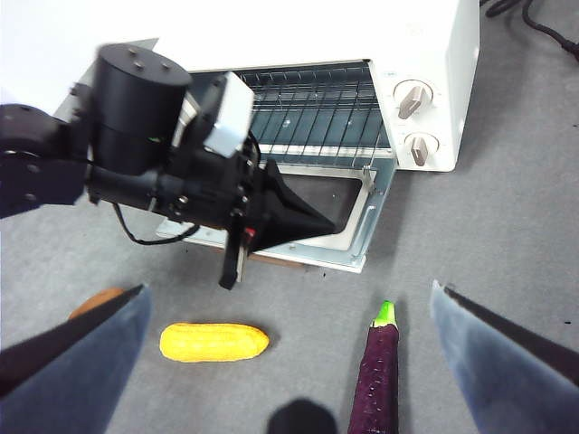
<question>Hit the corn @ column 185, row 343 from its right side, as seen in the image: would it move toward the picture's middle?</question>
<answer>no</answer>
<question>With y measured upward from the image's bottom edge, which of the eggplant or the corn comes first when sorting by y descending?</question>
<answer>the corn</answer>
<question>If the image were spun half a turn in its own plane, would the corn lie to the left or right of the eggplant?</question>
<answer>right</answer>
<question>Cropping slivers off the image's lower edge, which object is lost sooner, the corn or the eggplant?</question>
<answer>the eggplant</answer>
